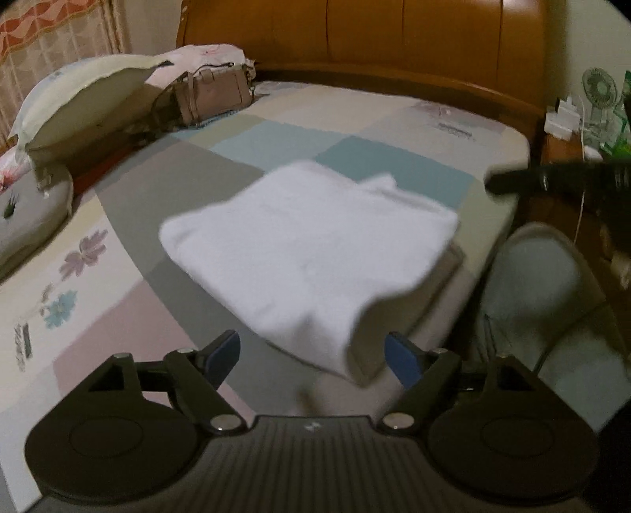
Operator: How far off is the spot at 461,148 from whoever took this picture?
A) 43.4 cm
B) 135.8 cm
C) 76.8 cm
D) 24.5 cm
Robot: A) 43.4 cm
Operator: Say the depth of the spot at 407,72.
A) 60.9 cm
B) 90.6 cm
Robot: A) 60.9 cm
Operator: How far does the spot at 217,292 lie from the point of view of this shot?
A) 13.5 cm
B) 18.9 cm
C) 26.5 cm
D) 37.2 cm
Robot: C) 26.5 cm
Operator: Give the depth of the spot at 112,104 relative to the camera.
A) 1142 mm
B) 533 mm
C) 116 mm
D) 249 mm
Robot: B) 533 mm
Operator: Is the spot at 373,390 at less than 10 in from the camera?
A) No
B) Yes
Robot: B) Yes
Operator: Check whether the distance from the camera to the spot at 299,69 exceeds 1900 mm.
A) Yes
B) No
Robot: B) No
